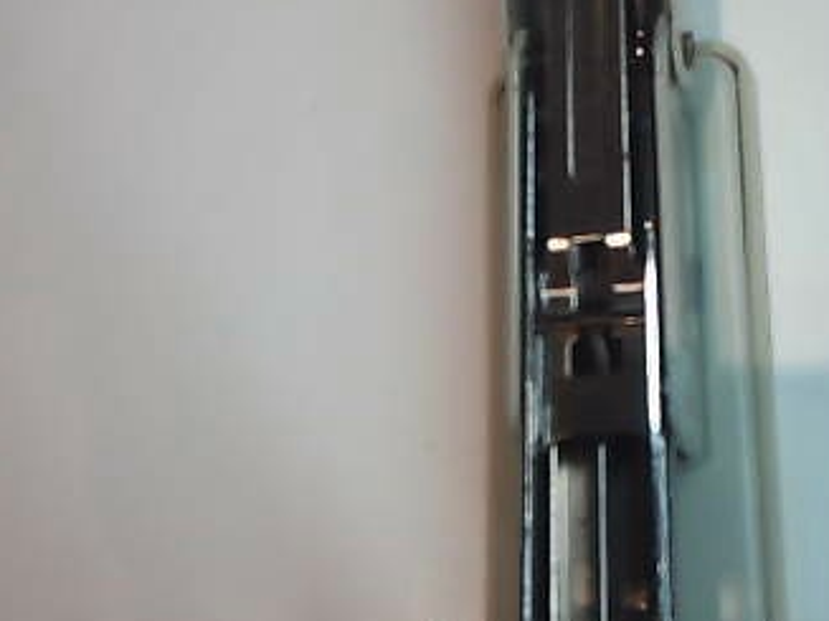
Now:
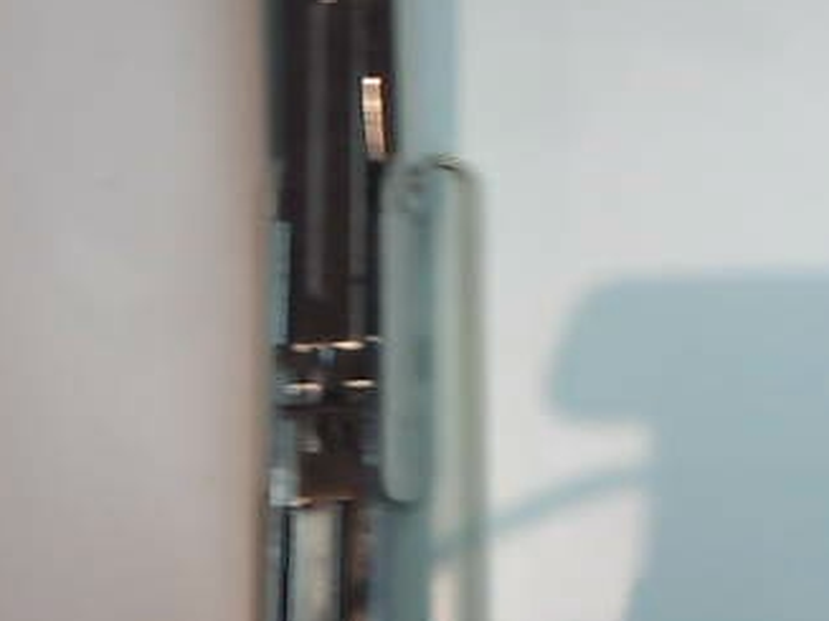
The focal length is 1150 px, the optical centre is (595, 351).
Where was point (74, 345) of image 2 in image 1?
[279, 296]
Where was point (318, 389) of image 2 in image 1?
[576, 297]
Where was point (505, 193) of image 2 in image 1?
[786, 90]
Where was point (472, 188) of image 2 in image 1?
[746, 91]
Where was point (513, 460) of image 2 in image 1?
[809, 415]
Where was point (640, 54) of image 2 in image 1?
out of view
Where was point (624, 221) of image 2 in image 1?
out of view
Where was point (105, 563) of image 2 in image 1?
[310, 550]
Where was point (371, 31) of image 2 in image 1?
out of view
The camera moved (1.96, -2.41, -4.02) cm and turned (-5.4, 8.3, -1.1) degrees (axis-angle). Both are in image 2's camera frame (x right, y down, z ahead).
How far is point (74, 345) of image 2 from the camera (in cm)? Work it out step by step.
Same point in image 1: (279, 296)
Lens distortion: small
With the camera's turn undone = (279, 296) rotated by (5.4, -8.3, 1.1) degrees = (89, 172)
Disparity in y = 172 - 345 = -173 px
Pixels from centre = 172 - 351 = -179 px
Depth = (focal length * move down - pixels from centre * move ahead) / disparity = (1150 * (-2.41) - (-179) * (-4.02)) / (-173) = (-2771.5 - 719.58) / (-173) = -3491.08 / (-173) = 20.2 cm
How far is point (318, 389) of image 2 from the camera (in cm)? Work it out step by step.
Same point in image 1: (576, 297)
Lens distortion: small
With the camera's turn undone = (576, 297) rotated by (5.4, -8.3, 1.1) degrees = (409, 184)
Disparity in y = 184 - 389 = -205 px
Pixels from centre = 184 - 351 = -167 px
Depth = (focal length * move down - pixels from centre * move ahead) / disparity = (1150 * (-2.41) - (-167) * (-4.02)) / (-205) = (-2771.5 - 671.34) / (-205) = -3442.84 / (-205) = 16.8 cm
